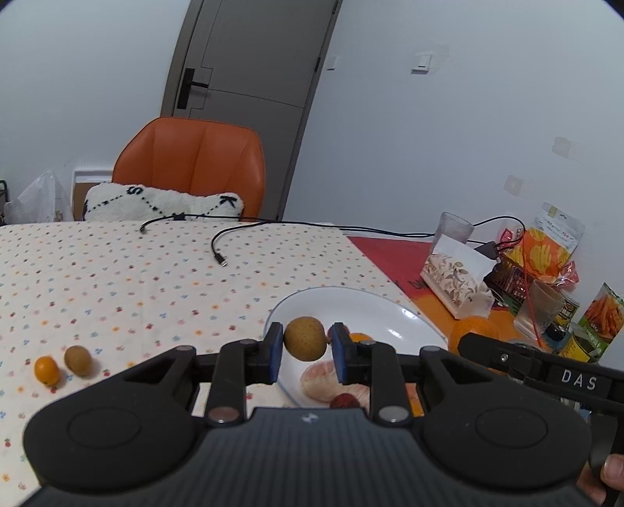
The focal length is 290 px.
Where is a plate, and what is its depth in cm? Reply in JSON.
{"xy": [369, 314], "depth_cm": 33.7}
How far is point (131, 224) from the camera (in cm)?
42.4
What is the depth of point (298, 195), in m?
1.754
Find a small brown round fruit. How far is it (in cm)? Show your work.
Pixel: (304, 335)
Edges: (305, 316), (305, 361)
Size in the image = 361 − 316 = 45 px
Physical size ≈ 2.4 cm
Depth = focal length × physical size / size in the image = 290 × 2.4 / 45 = 15.5 cm
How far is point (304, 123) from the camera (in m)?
1.671
